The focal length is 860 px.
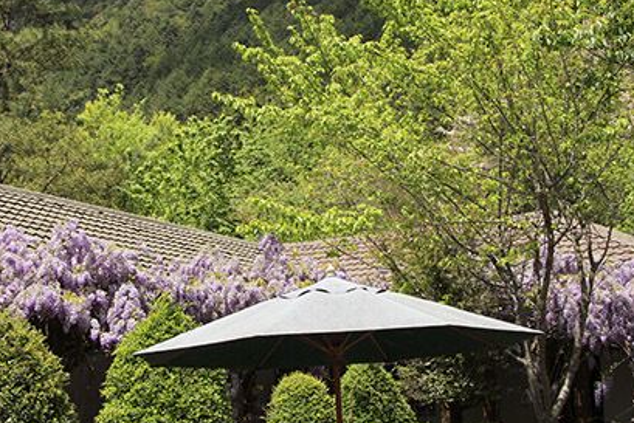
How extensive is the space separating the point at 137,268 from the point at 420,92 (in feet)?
13.4

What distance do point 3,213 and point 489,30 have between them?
23.1 feet

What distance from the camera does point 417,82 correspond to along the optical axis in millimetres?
9791

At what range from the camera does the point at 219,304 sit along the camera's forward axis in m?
11.2

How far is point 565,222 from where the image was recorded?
10.7 meters

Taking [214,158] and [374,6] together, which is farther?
[214,158]

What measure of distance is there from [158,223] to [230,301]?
518 centimetres

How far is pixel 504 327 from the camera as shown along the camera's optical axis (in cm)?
546

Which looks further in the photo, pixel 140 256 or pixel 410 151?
pixel 140 256

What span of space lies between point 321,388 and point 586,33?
5221mm

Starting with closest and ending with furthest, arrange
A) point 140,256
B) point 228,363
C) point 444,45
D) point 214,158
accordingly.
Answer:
point 228,363 < point 444,45 < point 140,256 < point 214,158

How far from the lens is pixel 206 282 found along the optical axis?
36.9ft

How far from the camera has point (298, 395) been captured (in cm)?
1032

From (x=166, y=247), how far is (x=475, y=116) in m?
6.19

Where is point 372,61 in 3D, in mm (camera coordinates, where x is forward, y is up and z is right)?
(10343, 1822, 675)

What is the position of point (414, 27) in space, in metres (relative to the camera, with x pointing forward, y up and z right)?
(9.78, 2.11, 1.12)

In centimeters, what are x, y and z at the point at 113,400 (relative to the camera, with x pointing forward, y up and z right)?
(762, -167, -180)

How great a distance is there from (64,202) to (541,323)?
27.3ft

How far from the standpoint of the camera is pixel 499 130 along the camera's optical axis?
373 inches

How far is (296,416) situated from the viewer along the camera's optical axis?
33.4 ft

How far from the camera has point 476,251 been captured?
10.7m

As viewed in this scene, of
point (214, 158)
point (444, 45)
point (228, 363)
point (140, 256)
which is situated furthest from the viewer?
point (214, 158)

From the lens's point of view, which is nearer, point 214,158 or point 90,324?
point 90,324
